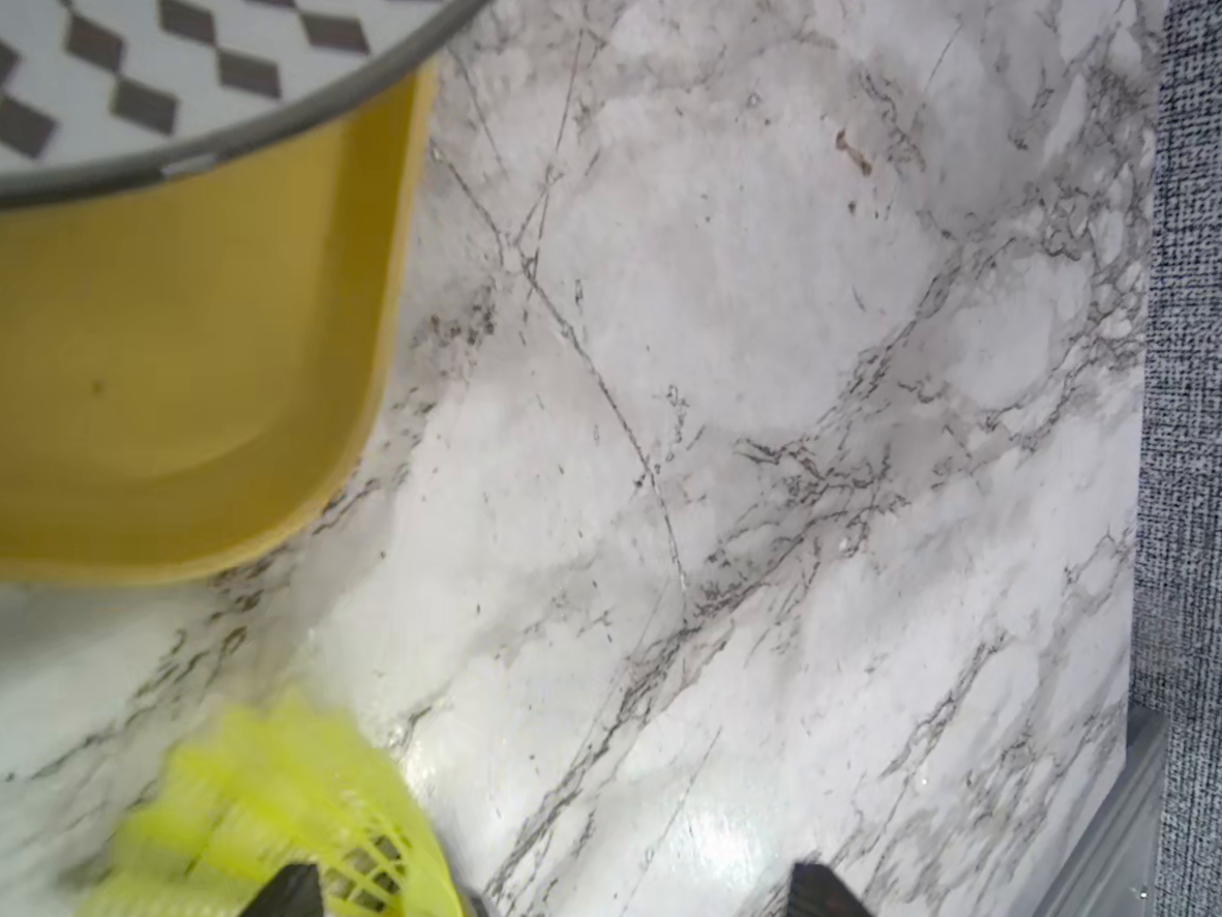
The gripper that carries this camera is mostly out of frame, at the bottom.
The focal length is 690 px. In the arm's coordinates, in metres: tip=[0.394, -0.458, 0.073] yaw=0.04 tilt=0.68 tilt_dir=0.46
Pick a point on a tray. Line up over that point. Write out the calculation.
Tray: at (56, 394)
Spot straight below the gripper: (375, 724)
Offset right in the picture ≈ -0.045 m
Offset up in the picture ≈ 0.063 m
Picture right, in the arm's axes = (cos(yaw), sin(yaw)) = (cos(0.04), sin(0.04)) = (0.999, 0.040)
Picture up, in the arm's axes = (-sin(yaw), cos(yaw)) = (-0.040, 0.999)
Move = offset right · picture right + offset up · picture up = -0.045 · (0.999, 0.040) + 0.063 · (-0.040, 0.999) = (-0.047, 0.061) m
Goal = tip + move = (0.394, -0.458) + (-0.047, 0.061) = (0.347, -0.397) m
Length of the move = √((-0.047)² + 0.061²) = 0.077 m
Already lined up (within 0.02 m)? 0.077 ≥ 0.02, so no
